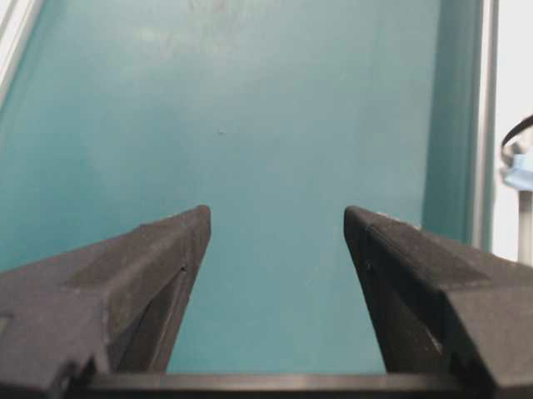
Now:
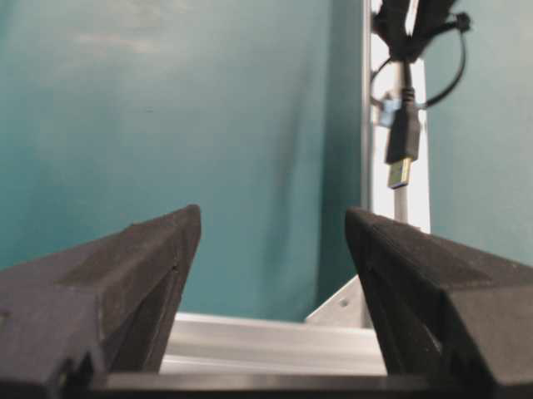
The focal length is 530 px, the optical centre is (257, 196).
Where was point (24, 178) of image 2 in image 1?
[72, 204]
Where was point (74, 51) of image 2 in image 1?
[135, 53]
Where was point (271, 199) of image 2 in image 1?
hidden
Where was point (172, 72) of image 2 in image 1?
[247, 87]
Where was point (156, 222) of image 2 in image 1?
on the gripper
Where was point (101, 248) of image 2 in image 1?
on the gripper
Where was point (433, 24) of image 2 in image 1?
out of view
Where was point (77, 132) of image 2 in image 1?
[134, 153]
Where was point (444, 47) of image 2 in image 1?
out of view
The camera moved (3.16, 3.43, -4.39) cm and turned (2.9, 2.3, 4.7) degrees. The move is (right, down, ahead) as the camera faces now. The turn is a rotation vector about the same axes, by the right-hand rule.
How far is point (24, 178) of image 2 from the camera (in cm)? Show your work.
Match in image 1: (72, 204)
Lens distortion: small
With the camera's turn undone = (72, 204) rotated by (-2.9, -2.3, -4.7) degrees = (50, 247)
Shift in y = 247 - 178 = 69 px
Pixels from centre = 247 - 196 = 51 px
Depth = (focal length · move down - pixels from centre · move ahead) / shift = (530 · 3.43 - 51 · (-4.39)) / 69 = (1817.9 - (-223.89)) / 69 = 2041.79 / 69 = 29.6 cm
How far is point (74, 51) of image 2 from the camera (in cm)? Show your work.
Match in image 1: (135, 53)
Lens distortion: small
With the camera's turn undone = (135, 53) rotated by (-2.9, -2.3, -4.7) degrees = (104, 91)
Shift in y = 91 - 51 = 40 px
Pixels from centre = 91 - 196 = -105 px
Depth = (focal length · move down - pixels from centre · move ahead) / shift = (530 · 3.43 - (-105) · (-4.39)) / 40 = (1817.9 - 460.95) / 40 = 1356.95 / 40 = 33.9 cm
